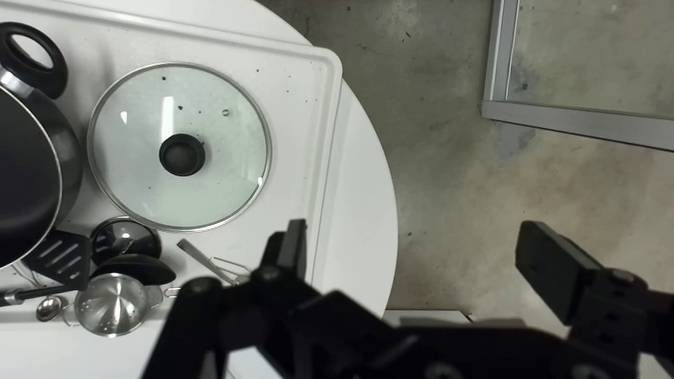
### For grasp planning: is the width of the lid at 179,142 less than 45 cm?
1. Yes 2. No
1. Yes

### If the robot picked up the pot at 40,157, which horizontal direction would it need to carry it to reach the lid?
1. right 2. left
1. right

